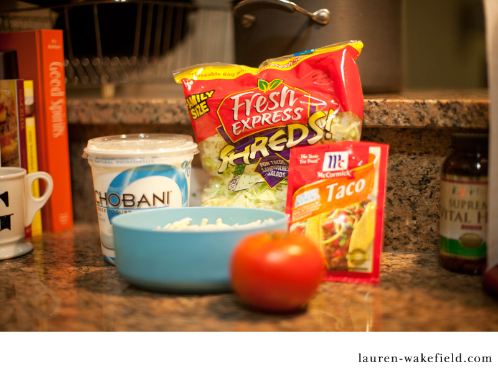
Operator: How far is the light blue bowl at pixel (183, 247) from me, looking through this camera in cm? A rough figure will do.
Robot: Somewhere near 73 centimeters.
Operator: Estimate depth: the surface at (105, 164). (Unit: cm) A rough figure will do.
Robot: Close to 82 centimeters.
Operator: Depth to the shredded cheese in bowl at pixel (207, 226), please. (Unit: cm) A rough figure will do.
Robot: 80 centimeters, roughly.
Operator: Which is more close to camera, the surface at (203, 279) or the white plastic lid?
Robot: The nearer one is the surface at (203, 279).
